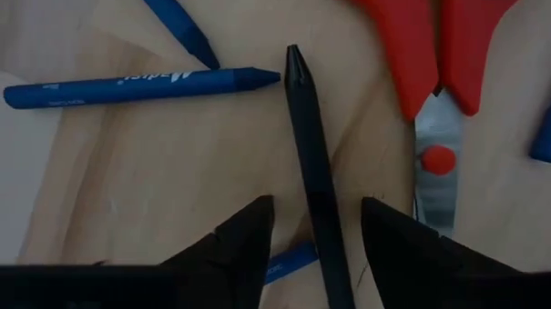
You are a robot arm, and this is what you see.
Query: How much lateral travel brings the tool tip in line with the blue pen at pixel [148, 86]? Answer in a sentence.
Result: The side-to-side move that centers the gripper on the blue pen at pixel [148, 86] is 54 millimeters left.
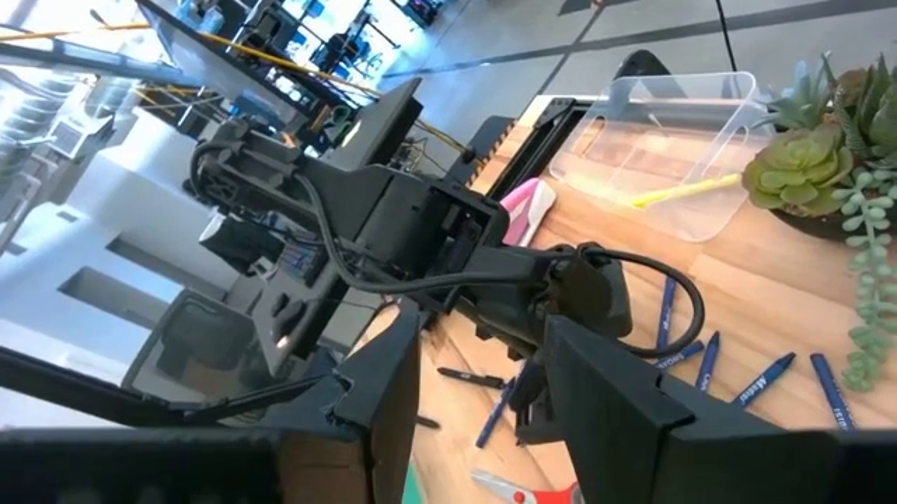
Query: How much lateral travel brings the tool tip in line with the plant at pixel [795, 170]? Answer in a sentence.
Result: The side-to-side move that centers the gripper on the plant at pixel [795, 170] is 232 millimeters right.
